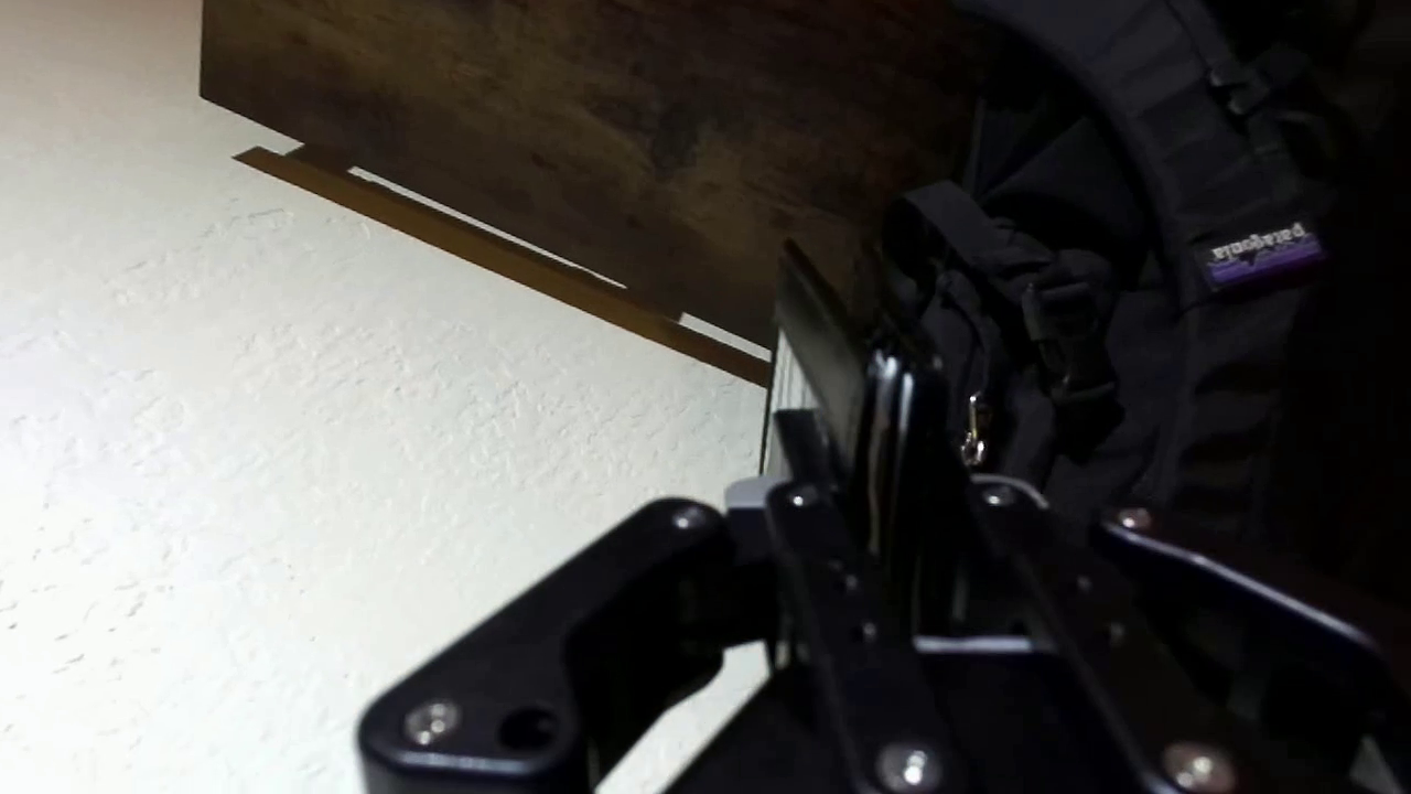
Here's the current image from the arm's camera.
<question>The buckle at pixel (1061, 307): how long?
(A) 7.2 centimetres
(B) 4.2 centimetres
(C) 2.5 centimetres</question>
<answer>(B)</answer>
